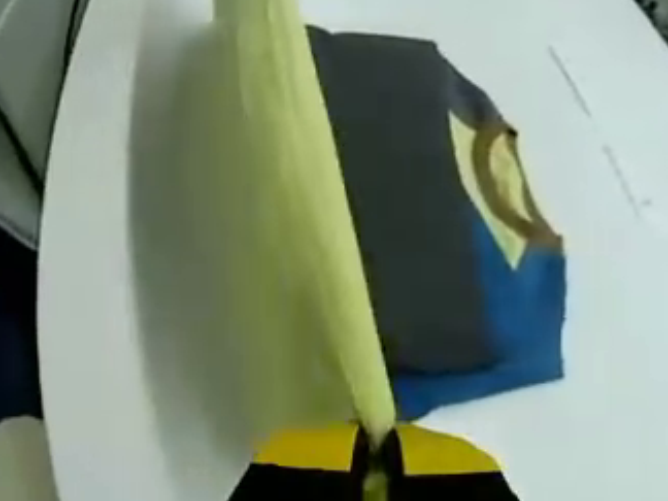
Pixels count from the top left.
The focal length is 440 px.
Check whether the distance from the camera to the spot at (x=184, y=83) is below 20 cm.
nope
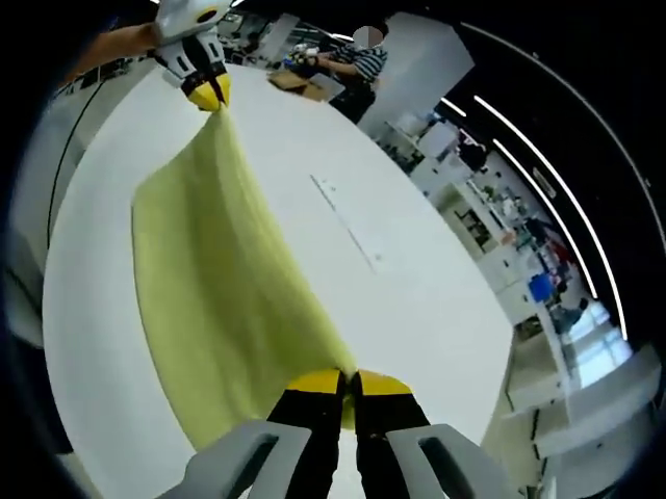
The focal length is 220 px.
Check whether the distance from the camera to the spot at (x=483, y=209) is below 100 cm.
nope
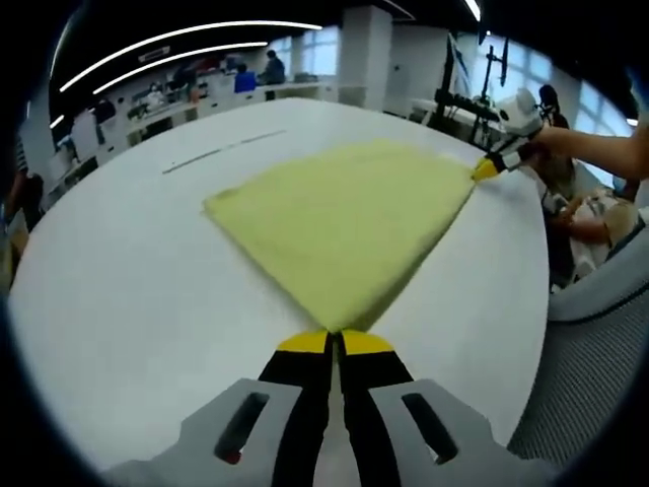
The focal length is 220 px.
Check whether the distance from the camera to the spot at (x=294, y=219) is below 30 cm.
yep
